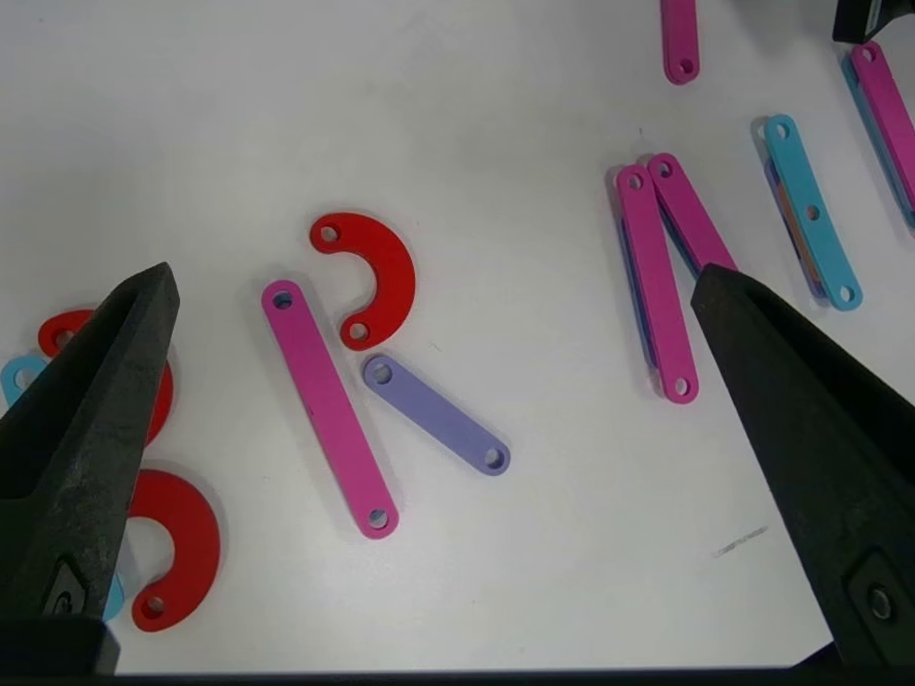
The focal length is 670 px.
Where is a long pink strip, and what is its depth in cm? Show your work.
Position in the image: (669, 337)
Edges: (629, 165), (683, 403)
Span in the image = √((683 − 629)² + (403 − 165)²) = 244 px
Actual span ≈ 13.0 cm
Distance = focal length × actual span / span in the image = 670 × 13.0 / 244 = 35.7 cm
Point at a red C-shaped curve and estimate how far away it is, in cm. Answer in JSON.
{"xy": [347, 232], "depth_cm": 33.2}
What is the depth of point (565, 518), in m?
0.343
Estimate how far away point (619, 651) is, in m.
0.341
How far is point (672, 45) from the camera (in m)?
0.378
